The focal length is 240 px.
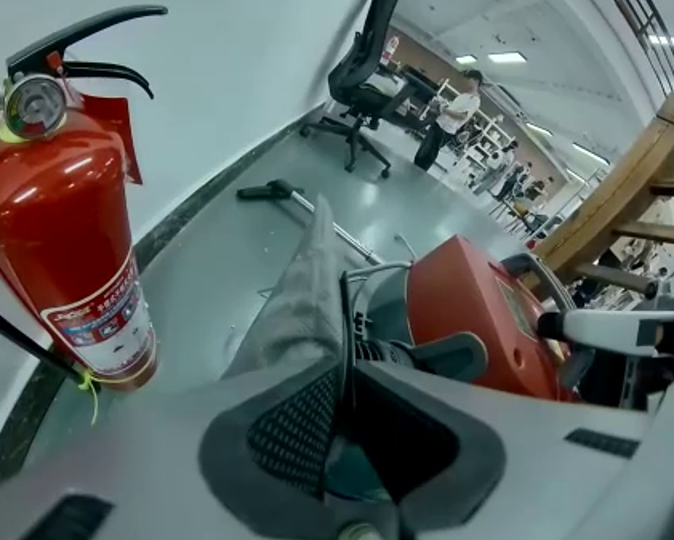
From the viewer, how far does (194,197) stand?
53.2cm

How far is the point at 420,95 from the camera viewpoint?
3.468ft

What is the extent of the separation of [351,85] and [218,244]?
104.9 centimetres

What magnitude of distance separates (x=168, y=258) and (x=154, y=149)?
0.259 meters

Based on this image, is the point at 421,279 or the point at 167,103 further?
the point at 167,103

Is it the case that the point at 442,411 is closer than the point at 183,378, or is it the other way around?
the point at 442,411

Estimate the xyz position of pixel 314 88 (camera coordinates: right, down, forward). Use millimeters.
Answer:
(-141, -1079, 1212)

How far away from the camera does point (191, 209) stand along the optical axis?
1.797 feet

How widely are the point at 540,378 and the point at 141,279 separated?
0.626 metres

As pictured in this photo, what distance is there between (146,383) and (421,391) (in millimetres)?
464

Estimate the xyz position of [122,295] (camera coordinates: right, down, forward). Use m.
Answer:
(-0.197, 0.028, 0.182)

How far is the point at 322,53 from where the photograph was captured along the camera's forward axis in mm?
895

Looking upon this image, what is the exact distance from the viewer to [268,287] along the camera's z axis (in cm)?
58.4

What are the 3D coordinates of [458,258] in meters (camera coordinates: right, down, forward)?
(0.099, -0.008, 0.184)

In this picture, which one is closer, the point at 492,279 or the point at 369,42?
the point at 492,279

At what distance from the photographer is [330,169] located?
1216 millimetres

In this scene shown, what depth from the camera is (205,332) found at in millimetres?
449

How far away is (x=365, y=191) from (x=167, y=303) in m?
1.076

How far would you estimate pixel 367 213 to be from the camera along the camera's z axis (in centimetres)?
109.5

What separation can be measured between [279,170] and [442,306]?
96.1 cm

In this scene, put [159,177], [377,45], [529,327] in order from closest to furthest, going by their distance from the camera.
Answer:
[529,327] → [159,177] → [377,45]

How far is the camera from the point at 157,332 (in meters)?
0.399

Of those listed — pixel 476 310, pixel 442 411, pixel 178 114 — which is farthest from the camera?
pixel 178 114
